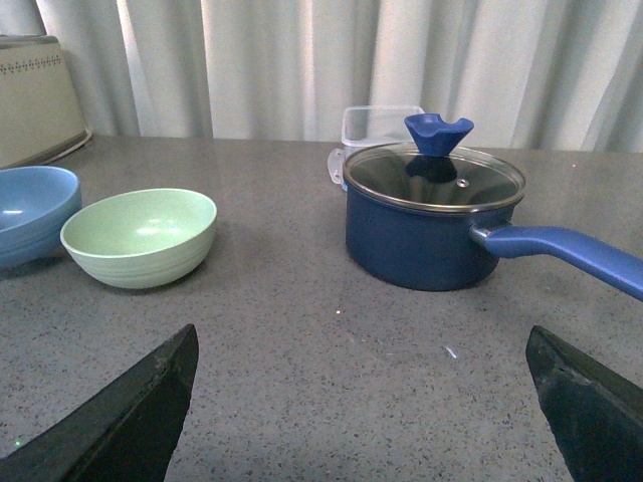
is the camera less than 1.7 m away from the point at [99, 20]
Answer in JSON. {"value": true}
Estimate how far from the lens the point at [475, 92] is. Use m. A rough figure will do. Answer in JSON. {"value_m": 0.70}
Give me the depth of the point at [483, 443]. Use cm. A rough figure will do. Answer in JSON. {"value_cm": 24}
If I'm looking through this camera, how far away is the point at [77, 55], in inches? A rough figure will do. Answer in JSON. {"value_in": 28}
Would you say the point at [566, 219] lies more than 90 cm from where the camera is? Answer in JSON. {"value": false}
